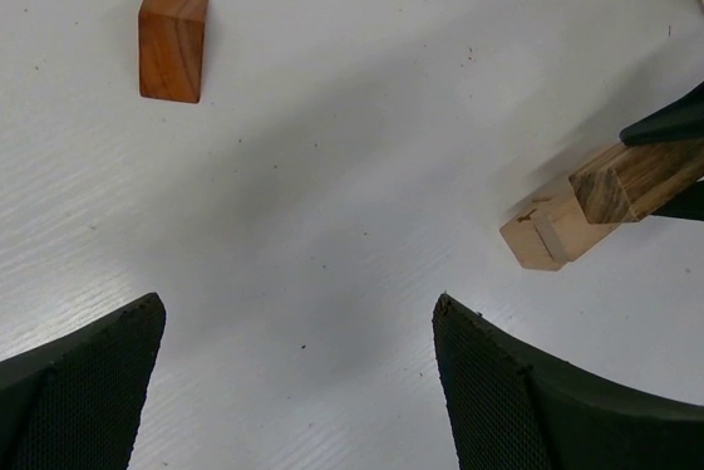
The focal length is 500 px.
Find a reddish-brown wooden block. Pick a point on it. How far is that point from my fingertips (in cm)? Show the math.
Where the fingertips would meet: at (294, 302), depth: about 14.9 cm
Reddish-brown wooden block: at (173, 42), depth: about 23.1 cm
Forward = object depth - fingertip depth = 23.1 - 14.9 = 8.2 cm
Right of the fingertips: about -6.0 cm
Down from the fingertips: about -11.3 cm
Distance = sqrt(forward^2 + right^2 + down^2) = sqrt(8.2^2 + (-6.0)^2 + (-11.3)^2) = 15.2 cm
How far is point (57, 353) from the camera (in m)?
0.097
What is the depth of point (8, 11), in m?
0.234
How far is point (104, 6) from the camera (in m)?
0.244
